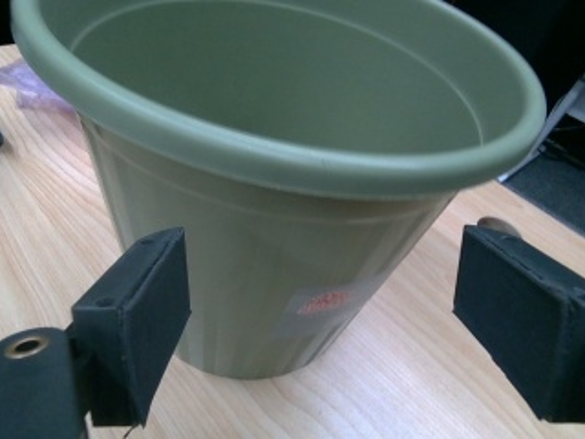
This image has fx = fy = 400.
Q1. The small label seen at (320, 304) is how far from the camera?
A1. 18.2 centimetres

Q2. Of pixel (255, 416) and the bin seen at (284, 165), which is a longer way from the camera?
A2. pixel (255, 416)

Q3. Given 4.8 centimetres, is pixel (276, 150) nearer the camera than that? True or false?
A3. false

Q4. Pixel (545, 63) or pixel (450, 326), farther from camera?
A4. pixel (545, 63)

Q5. So how far away from us is pixel (147, 174) in this picture?
A5. 13.5 centimetres

Q6. what is distance of pixel (198, 342) to the camera
A6. 22.2 centimetres

Q7. I'd like the distance from the camera to pixel (57, 123).
A7. 39.3 centimetres

